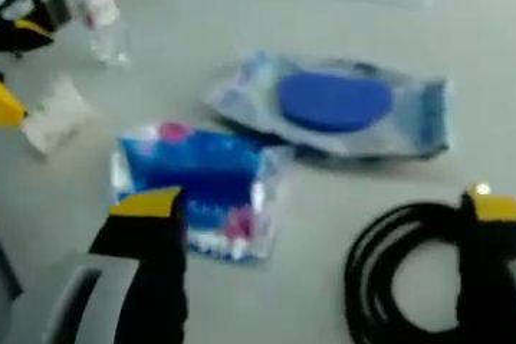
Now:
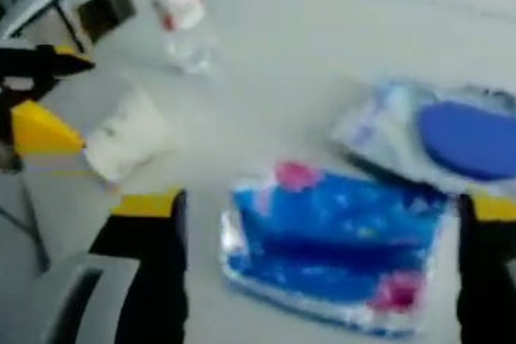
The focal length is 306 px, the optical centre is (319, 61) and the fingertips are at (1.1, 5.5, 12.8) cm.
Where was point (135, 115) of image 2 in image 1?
[61, 94]
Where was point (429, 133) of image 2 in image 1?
[285, 96]
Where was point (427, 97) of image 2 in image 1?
[291, 69]
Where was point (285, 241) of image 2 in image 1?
[157, 175]
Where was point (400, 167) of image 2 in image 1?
[255, 123]
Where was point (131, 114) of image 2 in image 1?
[58, 93]
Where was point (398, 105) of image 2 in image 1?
[264, 76]
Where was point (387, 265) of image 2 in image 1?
[235, 200]
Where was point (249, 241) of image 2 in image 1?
[134, 180]
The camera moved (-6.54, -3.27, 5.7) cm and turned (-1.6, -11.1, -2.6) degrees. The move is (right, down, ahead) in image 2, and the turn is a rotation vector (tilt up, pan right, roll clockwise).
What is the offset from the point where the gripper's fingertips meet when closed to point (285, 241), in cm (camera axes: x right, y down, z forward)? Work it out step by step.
Same point in image 1: (157, 175)
Lens distortion: significant, but it mostly cancels in the depth
With the camera's turn undone = (157, 175) rotated by (1.6, 11.1, 2.6) degrees = (223, 151)
Shift in y = 151 - 241 = -90 px
Pixels from centre = 151 - 61 = 90 px
Depth = (focal length · move down - pixels from centre · move ahead) / shift = (306 · (-3.27) - 90 · 5.7) / (-90) = (-1000.62 - 513) / (-90) = -1513.62 / (-90) = 16.8 cm
Right of the camera ≈ -2.2 cm
Down from the camera ≈ 11.3 cm
Offset = (right, down, depth) - fingertips = (-2.2, 11.3, 16.8) - (1.1, 5.5, 12.8) = (-3.3, 5.8, 4.0) cm
Between the fingers? no
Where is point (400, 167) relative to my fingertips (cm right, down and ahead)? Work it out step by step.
Same point in image 1: (255, 123)
Lens distortion: too large to triangulate
Depth ≈ 20.4 cm
Right of the camera ≈ 5.8 cm
Down from the camera ≈ 7.6 cm
Offset = (right, down, depth) - fingertips = (5.8, 7.6, 20.4) - (1.1, 5.5, 12.8) = (4.7, 2.1, 7.6) cm
Between the fingers? no
